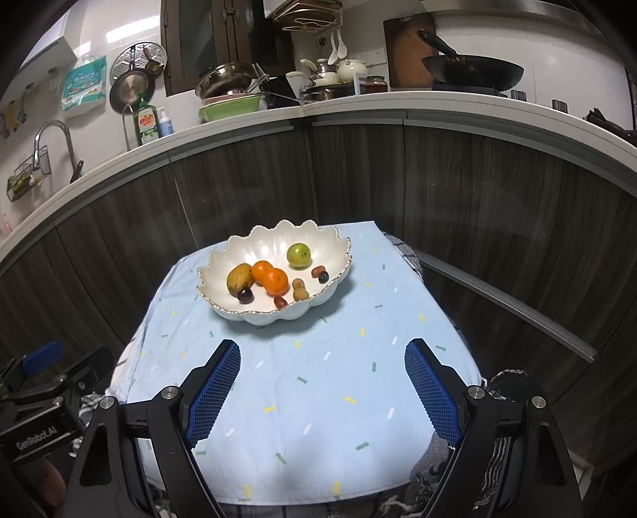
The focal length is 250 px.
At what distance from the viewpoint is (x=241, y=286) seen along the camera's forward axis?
1.423ft

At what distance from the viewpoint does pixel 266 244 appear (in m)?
0.54

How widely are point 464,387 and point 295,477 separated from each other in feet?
0.73

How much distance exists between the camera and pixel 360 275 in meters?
0.46

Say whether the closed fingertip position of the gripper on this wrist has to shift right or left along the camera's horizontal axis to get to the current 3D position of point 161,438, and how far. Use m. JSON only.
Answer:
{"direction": "left", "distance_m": 0.048}

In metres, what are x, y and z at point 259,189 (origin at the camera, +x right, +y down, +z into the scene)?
(-0.196, -0.267, 0.719)

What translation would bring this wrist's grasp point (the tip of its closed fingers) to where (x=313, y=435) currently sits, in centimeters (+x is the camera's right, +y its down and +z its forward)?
(-1.1, 14.4, 10.3)

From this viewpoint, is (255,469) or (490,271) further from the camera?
(490,271)

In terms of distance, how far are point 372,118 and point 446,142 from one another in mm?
205

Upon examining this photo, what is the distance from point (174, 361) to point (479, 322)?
0.65 metres

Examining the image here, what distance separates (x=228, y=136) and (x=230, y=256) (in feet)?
1.21

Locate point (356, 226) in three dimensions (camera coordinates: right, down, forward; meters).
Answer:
(0.089, -0.122, 0.620)

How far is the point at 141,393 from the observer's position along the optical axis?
0.27 meters

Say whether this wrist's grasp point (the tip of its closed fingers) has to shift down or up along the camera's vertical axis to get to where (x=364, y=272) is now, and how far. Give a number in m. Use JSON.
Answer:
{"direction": "up", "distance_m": 0.040}

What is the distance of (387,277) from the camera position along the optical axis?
1.455ft

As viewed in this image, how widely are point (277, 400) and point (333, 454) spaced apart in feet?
0.33

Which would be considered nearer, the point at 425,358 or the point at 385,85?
the point at 425,358

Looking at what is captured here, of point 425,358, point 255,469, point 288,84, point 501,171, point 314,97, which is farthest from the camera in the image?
point 314,97

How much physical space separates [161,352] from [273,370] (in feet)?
0.70

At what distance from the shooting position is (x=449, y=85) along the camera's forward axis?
0.45 meters

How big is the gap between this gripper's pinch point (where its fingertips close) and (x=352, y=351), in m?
0.21

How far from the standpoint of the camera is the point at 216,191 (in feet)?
2.10

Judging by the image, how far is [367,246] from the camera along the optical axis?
54.0 centimetres

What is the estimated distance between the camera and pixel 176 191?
56.3 centimetres

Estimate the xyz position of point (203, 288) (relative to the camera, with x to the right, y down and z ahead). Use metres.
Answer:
(-0.203, 0.024, 0.386)

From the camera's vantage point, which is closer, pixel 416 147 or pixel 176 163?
pixel 416 147

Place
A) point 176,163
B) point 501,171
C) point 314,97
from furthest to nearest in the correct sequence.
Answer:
point 314,97 > point 176,163 > point 501,171
